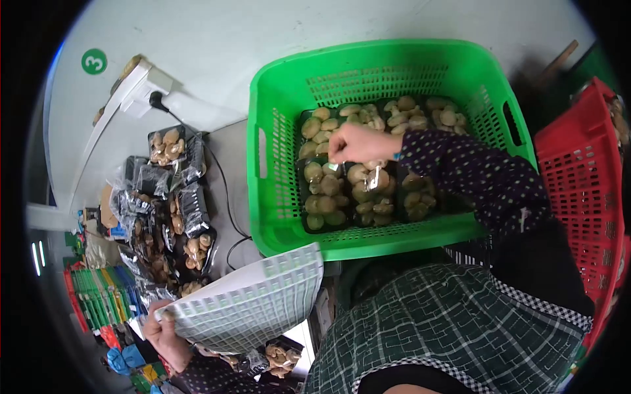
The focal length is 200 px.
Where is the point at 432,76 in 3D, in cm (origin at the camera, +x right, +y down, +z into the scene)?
(27.4, -31.6, 44.0)

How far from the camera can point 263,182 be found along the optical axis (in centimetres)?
37.8

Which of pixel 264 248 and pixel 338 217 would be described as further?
pixel 338 217

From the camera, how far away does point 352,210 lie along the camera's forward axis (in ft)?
1.76

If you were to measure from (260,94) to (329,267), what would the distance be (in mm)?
721

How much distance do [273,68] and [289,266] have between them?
15.68 inches

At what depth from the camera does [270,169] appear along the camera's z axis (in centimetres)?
41.3

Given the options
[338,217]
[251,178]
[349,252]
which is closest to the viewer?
[349,252]

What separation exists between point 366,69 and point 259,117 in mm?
280

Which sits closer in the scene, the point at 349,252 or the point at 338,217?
the point at 349,252

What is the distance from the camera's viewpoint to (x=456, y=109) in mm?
491

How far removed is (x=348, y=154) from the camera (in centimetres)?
32.4

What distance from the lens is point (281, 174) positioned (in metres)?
0.47

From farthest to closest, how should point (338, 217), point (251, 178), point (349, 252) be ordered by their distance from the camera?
point (338, 217) > point (251, 178) > point (349, 252)

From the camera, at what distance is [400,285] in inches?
9.95

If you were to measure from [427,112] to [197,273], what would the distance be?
97.4 cm

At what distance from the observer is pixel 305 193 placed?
0.50m

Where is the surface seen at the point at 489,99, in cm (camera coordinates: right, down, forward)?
(39.7, -23.3, 35.5)

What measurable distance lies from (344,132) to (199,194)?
57.0cm

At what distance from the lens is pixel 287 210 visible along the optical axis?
1.554ft

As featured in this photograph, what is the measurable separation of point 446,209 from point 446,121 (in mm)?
248

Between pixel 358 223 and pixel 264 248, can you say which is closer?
pixel 264 248

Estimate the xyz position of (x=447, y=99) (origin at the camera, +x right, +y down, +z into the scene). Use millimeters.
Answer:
(343, -273, 488)
